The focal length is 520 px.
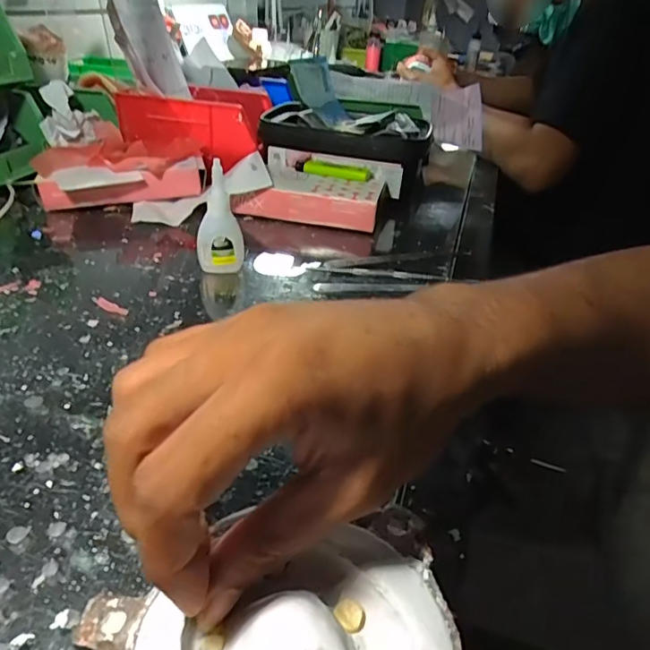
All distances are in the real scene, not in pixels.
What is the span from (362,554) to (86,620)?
0.296ft

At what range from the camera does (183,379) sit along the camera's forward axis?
15.5 cm

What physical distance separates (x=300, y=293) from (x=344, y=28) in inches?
57.62

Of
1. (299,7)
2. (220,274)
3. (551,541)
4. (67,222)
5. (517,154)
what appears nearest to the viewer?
(220,274)

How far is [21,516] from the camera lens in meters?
0.221

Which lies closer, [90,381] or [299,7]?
[90,381]

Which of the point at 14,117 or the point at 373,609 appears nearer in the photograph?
the point at 373,609

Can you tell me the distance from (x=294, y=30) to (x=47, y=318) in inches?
67.75

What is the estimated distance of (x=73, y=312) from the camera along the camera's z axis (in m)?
0.357

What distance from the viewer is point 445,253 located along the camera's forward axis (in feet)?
1.566

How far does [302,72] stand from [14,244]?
0.354 metres

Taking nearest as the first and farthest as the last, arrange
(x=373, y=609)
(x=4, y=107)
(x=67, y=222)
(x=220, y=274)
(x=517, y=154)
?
(x=373, y=609), (x=220, y=274), (x=67, y=222), (x=4, y=107), (x=517, y=154)

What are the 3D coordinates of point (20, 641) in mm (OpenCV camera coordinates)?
(-105, 109, 180)

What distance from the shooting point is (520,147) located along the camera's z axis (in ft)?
2.389

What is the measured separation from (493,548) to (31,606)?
111.8 centimetres

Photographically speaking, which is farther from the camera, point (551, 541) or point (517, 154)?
point (551, 541)

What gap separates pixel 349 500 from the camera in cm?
16.0

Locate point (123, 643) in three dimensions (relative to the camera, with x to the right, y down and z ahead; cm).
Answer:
(-6.0, 9.5, 15.6)

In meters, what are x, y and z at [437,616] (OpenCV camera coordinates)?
(0.036, 0.094, 0.168)

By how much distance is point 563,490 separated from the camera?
116.0 centimetres

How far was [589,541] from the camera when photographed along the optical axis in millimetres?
1136

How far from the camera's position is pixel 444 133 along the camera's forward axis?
69.4 cm

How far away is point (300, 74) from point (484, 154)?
315 mm
